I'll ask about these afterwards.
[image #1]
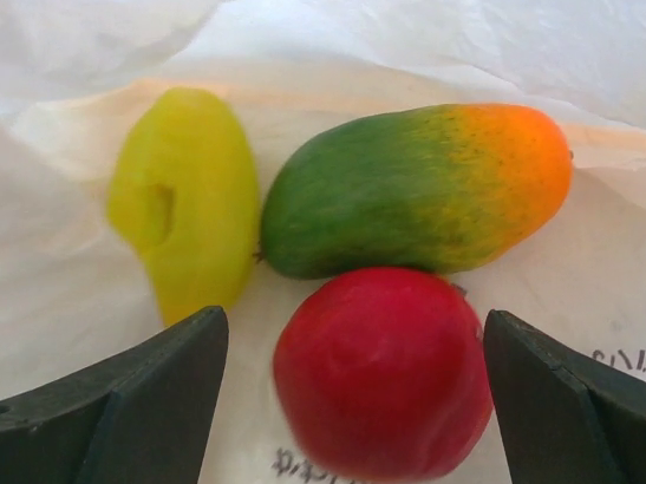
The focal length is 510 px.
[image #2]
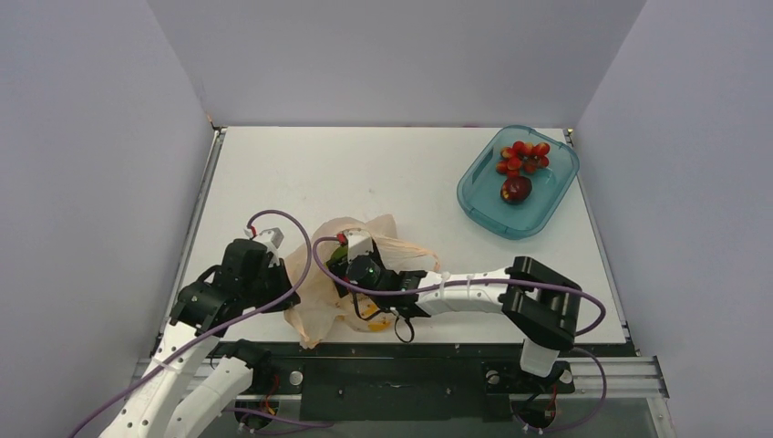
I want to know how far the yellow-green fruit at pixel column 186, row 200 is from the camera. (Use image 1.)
7.2 inches, roughly.
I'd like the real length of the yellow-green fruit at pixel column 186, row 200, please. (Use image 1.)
Best guess, 3.1 inches.
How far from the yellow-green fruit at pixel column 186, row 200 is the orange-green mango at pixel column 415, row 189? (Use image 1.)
The distance is about 3.2 inches.
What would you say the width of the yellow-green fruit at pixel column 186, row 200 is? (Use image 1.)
2.2 inches, roughly.
